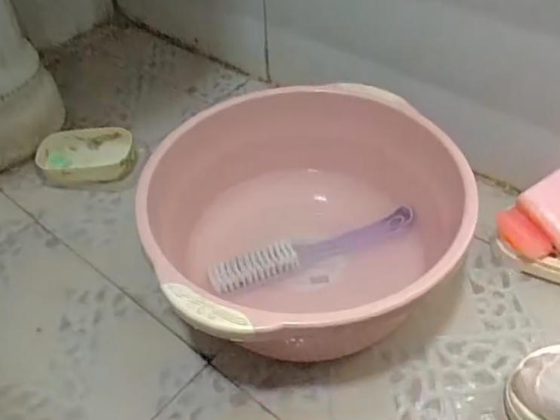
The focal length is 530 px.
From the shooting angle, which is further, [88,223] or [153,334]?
[88,223]

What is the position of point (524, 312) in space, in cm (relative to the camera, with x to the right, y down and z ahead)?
(25.2, 10.5, 54.6)

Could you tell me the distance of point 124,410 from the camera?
0.483m

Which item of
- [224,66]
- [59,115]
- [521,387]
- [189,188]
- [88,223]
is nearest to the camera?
[521,387]

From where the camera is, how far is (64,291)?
57.9 centimetres

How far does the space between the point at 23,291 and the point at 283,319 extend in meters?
0.342

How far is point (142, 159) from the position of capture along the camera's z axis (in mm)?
740

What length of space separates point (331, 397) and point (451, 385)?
0.363ft

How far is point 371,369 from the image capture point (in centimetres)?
50.2

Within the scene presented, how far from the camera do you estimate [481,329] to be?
20.94 inches

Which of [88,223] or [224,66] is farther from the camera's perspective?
[224,66]

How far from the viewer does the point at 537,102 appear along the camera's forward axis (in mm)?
630

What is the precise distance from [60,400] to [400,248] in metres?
0.373

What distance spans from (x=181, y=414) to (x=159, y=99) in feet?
1.714

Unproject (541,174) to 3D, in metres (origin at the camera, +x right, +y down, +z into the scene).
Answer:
(0.331, -0.046, 0.674)

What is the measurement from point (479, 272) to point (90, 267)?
431mm

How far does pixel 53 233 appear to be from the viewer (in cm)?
64.4

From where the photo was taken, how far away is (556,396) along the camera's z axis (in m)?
0.433

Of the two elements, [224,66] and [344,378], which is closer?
[344,378]

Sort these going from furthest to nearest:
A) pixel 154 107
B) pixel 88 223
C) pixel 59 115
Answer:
pixel 154 107 → pixel 59 115 → pixel 88 223

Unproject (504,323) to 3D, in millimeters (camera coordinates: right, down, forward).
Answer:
(228, 115, 539)

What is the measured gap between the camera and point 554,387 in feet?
1.443

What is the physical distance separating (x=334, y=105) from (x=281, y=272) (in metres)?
0.200
